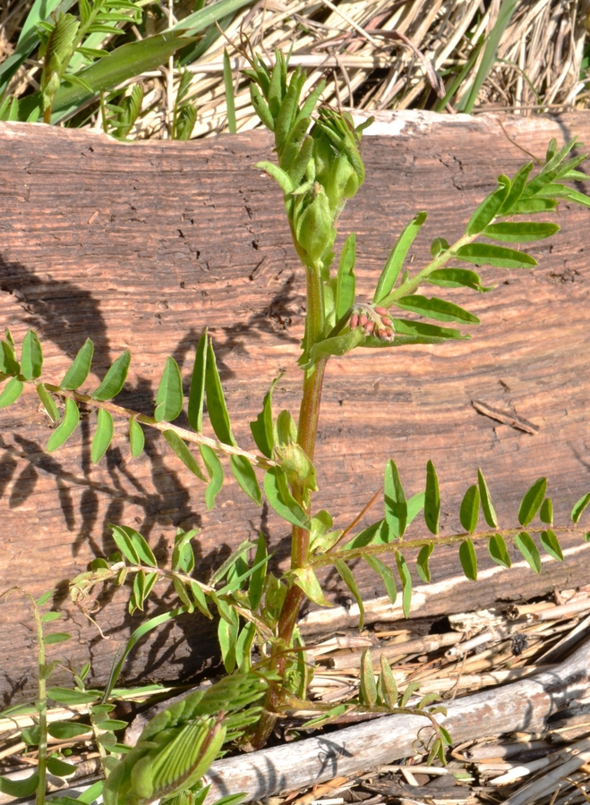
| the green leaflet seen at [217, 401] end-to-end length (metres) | 0.031 |
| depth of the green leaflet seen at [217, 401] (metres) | 0.335 |
